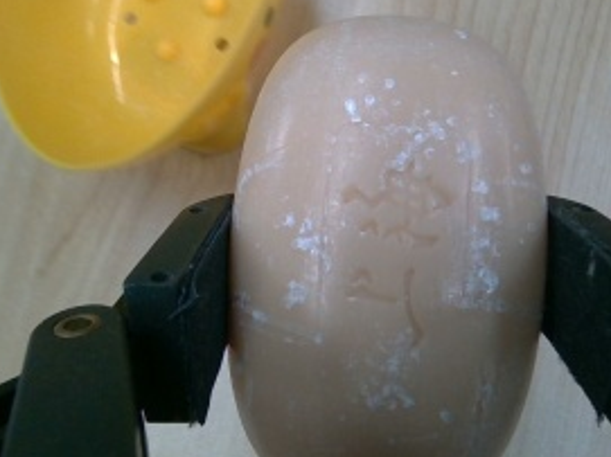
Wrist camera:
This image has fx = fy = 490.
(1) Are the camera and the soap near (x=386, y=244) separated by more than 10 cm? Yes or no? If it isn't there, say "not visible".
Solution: no
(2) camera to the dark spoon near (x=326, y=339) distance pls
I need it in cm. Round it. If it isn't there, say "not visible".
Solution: not visible
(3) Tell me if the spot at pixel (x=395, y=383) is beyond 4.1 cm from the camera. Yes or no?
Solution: yes
